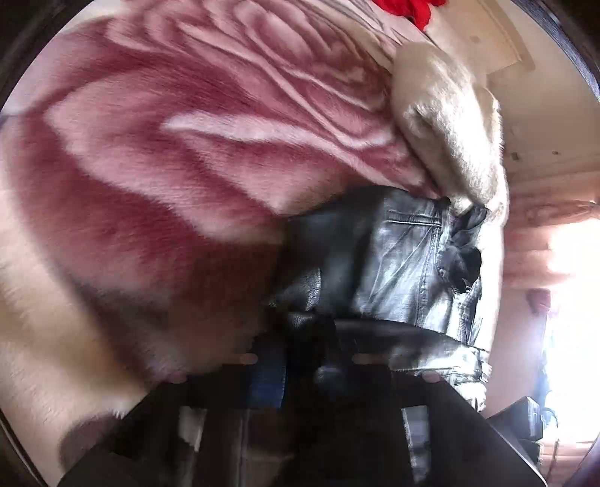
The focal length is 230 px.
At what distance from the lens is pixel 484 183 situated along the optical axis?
0.762ft

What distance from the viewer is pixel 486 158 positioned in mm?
223
